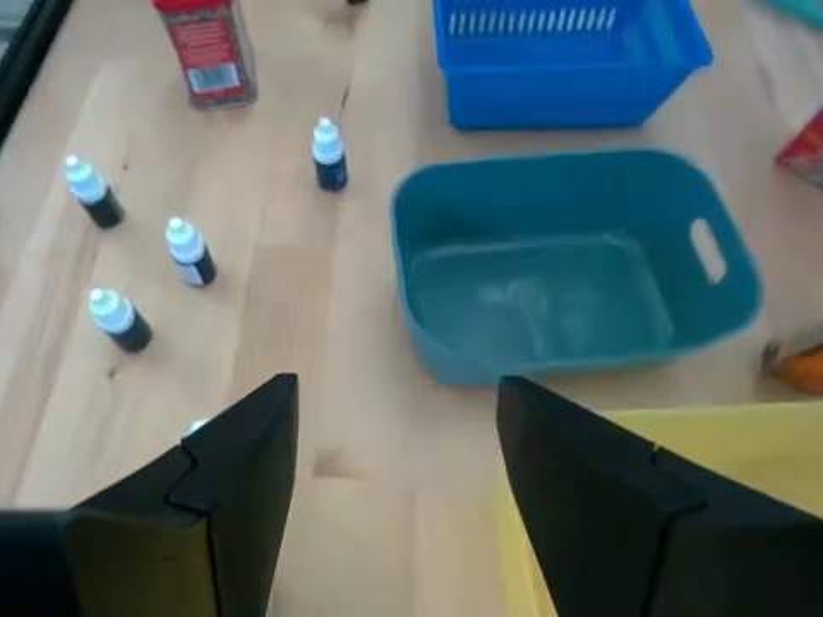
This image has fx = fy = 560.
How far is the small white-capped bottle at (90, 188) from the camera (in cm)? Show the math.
Actual size ≈ 4.6 cm
Edge pixels: (67, 160), (117, 223)
Size in the image = √((117 - 67)² + (223 - 160)²) = 80 px
Depth = focal length · actual size / size in the image = 560 · 4.6 / 80 = 32.2 cm
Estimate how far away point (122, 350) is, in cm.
29.9
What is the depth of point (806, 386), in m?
0.261
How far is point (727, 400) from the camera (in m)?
0.274
